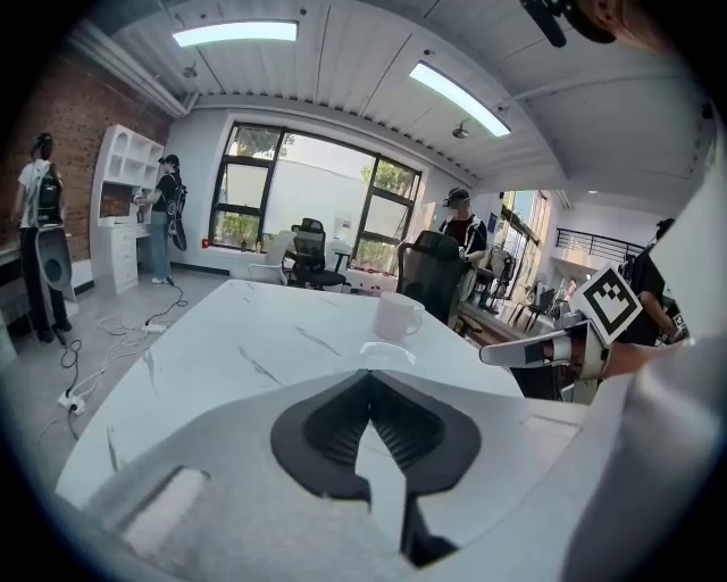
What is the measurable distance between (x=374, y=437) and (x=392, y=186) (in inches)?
138.24

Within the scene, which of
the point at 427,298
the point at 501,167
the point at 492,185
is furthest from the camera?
the point at 492,185

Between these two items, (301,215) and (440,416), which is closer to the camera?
(440,416)

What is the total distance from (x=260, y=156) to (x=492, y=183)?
4.29m

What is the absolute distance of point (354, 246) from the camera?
10.066ft

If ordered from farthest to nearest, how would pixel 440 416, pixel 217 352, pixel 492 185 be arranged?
1. pixel 492 185
2. pixel 217 352
3. pixel 440 416

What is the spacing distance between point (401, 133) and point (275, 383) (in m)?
3.50

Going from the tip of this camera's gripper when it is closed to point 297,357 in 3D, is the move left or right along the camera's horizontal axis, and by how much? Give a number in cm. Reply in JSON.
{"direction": "left", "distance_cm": 12.2}

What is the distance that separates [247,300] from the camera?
384 mm

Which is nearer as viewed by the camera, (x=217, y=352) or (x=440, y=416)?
(x=440, y=416)

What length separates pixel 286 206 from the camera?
2.55m

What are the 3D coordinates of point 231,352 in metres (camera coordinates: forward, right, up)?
(0.217, -0.210, -0.105)

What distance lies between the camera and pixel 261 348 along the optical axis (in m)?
0.25

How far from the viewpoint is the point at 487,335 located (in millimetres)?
2250

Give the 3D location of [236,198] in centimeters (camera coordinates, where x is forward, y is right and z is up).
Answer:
(227.7, -214.9, 145.2)

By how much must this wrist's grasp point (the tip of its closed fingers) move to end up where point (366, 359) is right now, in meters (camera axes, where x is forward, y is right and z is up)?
(0.183, -0.008, -0.080)

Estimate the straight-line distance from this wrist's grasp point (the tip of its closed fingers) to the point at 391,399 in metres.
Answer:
0.03

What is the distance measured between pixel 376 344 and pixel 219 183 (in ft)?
11.47

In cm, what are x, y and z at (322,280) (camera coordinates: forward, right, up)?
(194.4, -50.9, 6.2)

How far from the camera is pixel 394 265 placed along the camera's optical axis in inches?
133.90

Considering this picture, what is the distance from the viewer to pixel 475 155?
7.310ft

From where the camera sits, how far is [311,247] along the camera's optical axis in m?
2.16

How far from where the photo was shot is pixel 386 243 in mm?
3248

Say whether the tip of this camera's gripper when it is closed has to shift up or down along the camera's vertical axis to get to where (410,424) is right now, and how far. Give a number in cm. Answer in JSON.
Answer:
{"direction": "down", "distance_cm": 2.2}

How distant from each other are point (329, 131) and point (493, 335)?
4.17 metres

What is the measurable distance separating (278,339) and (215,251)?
2.90 meters

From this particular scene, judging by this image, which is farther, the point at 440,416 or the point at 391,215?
the point at 391,215
